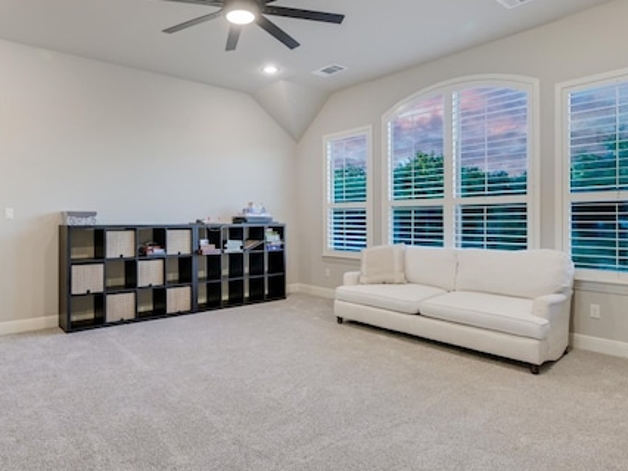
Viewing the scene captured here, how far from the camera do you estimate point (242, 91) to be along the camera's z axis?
6.17 m

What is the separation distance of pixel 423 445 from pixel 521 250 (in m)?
2.63

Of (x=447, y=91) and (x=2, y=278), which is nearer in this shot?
(x=2, y=278)

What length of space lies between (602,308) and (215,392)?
11.1 feet

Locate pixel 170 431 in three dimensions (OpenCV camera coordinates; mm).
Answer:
(-805, 1088, 2364)

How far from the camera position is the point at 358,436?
242 cm

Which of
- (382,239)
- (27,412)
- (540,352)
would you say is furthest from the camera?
(382,239)

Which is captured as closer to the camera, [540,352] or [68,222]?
[540,352]

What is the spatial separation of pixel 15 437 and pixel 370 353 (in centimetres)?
264

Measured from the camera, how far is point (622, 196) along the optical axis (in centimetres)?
391

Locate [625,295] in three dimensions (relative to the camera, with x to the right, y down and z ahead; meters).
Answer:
(2.60, 0.49, 3.95)

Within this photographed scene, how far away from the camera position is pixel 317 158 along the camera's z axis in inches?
261

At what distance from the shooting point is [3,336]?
4.10 metres

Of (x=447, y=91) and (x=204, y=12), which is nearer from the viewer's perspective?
(x=204, y=12)

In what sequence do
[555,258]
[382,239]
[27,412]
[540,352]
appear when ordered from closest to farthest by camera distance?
[27,412] < [540,352] < [555,258] < [382,239]

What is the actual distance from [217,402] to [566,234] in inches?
137

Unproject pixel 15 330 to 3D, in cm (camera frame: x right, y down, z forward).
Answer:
(-311, 99, 424)

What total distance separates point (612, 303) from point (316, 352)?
2.58 m

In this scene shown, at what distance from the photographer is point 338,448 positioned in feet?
7.51

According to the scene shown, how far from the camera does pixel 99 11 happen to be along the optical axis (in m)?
3.59

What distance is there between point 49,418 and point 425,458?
2127 mm

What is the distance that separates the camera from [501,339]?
3.58 m

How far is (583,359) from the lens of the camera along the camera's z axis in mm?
3854
